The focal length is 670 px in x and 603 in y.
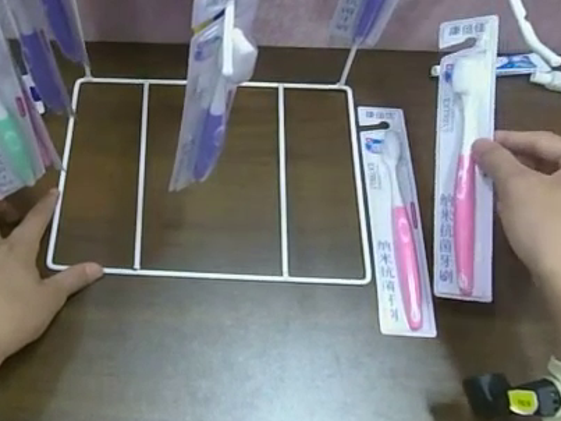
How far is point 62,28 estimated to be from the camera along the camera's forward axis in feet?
1.565

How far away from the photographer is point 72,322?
1.668 feet

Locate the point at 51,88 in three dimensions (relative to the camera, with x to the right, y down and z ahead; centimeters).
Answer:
(-16.2, -9.6, 45.4)

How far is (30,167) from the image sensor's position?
1.446 feet

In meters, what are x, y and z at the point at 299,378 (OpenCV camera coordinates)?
(0.011, 0.135, 0.514)

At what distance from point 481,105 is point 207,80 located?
0.770ft

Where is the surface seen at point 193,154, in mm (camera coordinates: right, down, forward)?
(-57, -41, 438)

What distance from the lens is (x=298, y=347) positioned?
524 mm

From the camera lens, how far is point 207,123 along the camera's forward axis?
40.3cm

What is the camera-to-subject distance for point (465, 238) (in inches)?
20.18

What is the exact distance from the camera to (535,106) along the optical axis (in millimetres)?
662

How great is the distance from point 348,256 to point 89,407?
238mm

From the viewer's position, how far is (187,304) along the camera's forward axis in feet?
1.721

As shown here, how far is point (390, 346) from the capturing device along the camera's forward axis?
1.760ft
